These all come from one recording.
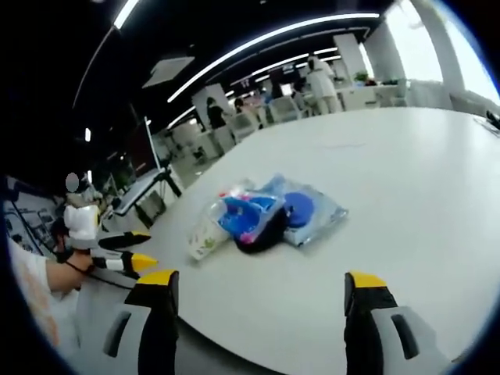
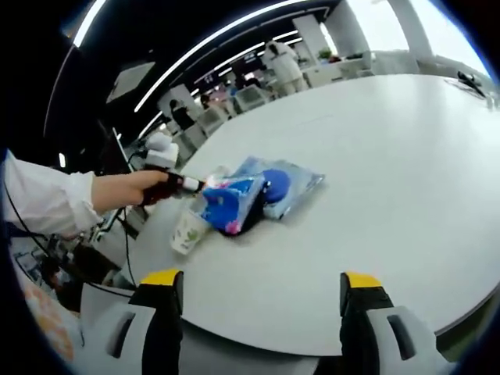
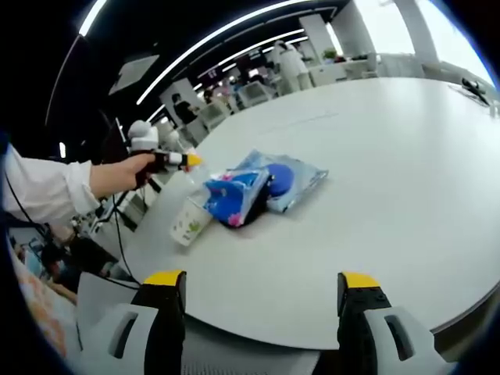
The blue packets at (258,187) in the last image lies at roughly 26.6 cm from the camera.
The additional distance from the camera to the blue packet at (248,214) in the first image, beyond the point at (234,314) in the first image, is 12.0 cm.
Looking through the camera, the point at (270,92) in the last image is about 238.6 cm away.
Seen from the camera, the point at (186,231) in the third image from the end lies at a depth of 42.7 cm.
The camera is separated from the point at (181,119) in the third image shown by 296.0 cm.
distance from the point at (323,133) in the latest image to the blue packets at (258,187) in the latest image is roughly 26.4 cm
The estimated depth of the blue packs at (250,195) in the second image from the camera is 26.1 cm.
